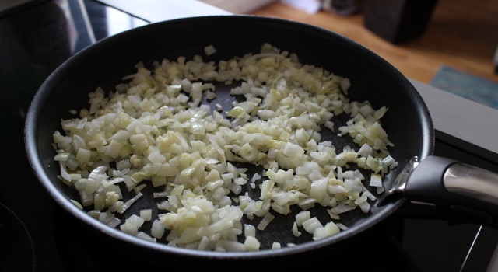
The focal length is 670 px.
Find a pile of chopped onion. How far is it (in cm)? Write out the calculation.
Location: (214, 147)
Edges: (55, 156), (391, 144)
Span in pixels = √((391 − 55)² + (156 − 144)²) = 336 px
Actual span ≈ 22.5 cm
Distance from the camera = focal length × actual span / span in pixels = 670 × 22.5 / 336 = 44.9 cm
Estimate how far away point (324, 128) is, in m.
0.480
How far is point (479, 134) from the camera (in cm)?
45.5
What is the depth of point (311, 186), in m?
0.424
